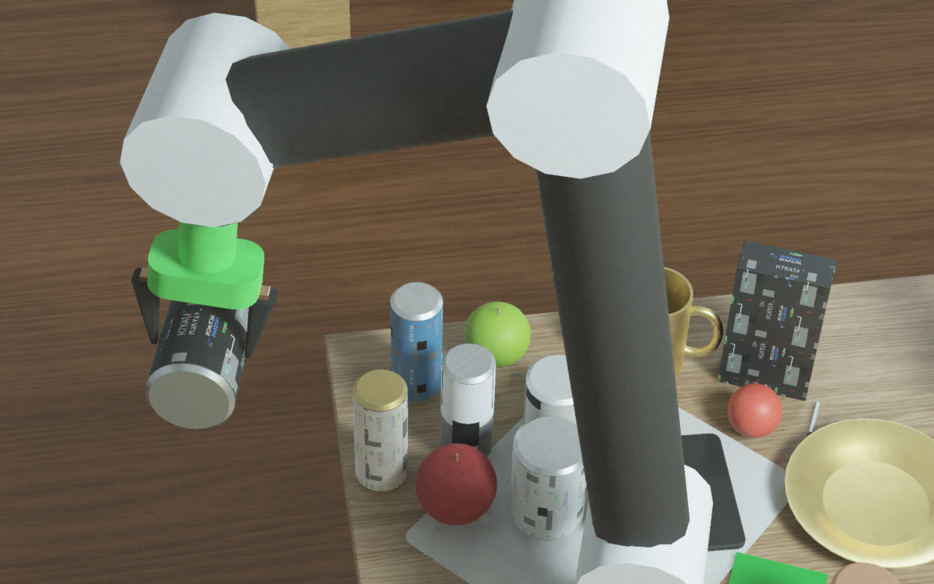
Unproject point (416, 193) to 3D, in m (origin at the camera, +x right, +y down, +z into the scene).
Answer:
(-0.081, -0.158, 3.167)

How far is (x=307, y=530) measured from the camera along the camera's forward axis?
8.879 ft

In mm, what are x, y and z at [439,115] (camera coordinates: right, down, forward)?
(-19, -122, 1361)

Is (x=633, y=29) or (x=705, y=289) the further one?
(x=705, y=289)

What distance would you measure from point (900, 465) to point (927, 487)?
36mm

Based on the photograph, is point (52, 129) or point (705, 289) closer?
point (705, 289)

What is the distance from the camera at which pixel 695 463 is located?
2.006m

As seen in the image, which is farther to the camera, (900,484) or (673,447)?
(900,484)

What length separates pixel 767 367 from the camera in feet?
6.745

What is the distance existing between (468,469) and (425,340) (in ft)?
0.503

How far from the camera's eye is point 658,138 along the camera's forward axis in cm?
326.9

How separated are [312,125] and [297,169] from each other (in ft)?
5.934

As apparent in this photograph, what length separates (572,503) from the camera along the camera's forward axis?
1909mm

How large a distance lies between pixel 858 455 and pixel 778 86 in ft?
4.746

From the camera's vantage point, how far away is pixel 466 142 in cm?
325.2

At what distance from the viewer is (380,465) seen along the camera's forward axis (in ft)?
6.392

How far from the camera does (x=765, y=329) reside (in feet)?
6.616
